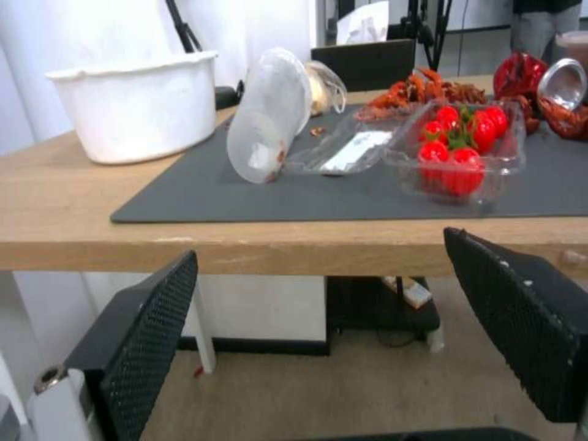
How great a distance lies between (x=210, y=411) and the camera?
1.029m

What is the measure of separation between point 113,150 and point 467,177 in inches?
15.81

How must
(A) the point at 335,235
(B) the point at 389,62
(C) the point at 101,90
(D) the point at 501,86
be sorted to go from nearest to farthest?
(A) the point at 335,235 < (C) the point at 101,90 < (D) the point at 501,86 < (B) the point at 389,62

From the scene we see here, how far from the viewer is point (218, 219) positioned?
254mm

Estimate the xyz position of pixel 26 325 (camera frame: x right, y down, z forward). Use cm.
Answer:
(-43.4, 12.1, 48.2)

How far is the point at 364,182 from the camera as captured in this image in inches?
11.10

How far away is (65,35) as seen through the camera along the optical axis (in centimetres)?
84.4

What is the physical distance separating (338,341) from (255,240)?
1076 mm

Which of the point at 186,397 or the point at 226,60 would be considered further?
the point at 186,397

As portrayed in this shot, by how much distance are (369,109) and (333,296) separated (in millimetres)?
900

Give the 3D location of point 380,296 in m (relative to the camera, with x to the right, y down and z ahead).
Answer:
(0.365, 0.226, 1.268)

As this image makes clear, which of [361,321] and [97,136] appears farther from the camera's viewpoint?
[361,321]

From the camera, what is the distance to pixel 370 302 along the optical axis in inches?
48.93

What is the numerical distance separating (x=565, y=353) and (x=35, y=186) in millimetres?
485

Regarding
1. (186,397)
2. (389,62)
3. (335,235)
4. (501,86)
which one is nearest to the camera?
(335,235)

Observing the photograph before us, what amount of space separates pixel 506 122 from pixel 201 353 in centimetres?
108.6

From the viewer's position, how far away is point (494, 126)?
301mm

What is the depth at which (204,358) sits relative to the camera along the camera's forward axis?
113.1 cm

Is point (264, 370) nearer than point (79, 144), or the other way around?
point (79, 144)

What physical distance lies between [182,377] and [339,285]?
68.9cm

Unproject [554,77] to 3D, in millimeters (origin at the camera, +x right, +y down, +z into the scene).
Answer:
(328, -140, 375)

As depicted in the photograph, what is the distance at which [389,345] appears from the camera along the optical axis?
1.203 metres

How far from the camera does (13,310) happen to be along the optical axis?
45.8 cm
